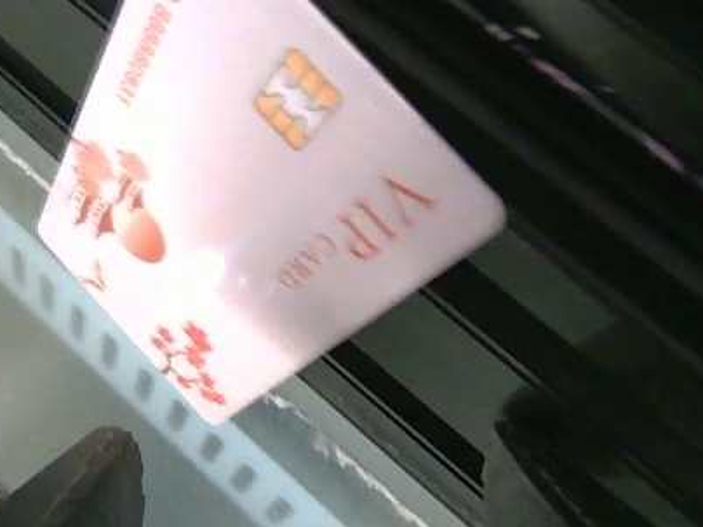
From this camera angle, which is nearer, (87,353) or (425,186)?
(425,186)

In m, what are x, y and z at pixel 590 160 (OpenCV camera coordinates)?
(0.025, -0.011, 0.072)

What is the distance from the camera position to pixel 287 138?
0.280 ft

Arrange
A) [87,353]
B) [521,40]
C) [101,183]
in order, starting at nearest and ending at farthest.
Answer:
[521,40] < [101,183] < [87,353]

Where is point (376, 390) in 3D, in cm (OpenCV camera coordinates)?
(0.4, 2.0, 11.1)

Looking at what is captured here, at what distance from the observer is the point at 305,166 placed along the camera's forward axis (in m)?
0.085

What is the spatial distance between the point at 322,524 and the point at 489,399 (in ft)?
0.232

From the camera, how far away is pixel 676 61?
0.203ft

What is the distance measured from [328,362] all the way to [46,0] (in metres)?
0.072

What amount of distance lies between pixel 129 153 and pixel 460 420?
2.57 inches

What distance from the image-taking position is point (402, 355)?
101 mm

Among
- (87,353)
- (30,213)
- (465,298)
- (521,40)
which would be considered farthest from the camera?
(87,353)

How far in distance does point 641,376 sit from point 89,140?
8.8 cm

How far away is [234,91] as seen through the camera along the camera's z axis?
8.5cm

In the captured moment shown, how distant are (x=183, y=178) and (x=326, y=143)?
0.096 ft

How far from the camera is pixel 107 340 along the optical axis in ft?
0.535

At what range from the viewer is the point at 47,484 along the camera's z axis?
0.073 m

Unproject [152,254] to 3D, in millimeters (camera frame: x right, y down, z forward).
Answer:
(-35, -2, 118)

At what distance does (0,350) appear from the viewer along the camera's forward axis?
8.90 inches

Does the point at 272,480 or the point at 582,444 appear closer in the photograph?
the point at 582,444

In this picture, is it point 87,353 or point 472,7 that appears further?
point 87,353

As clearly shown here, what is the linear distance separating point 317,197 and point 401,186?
0.49 inches

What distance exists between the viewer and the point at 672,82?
6.3 cm
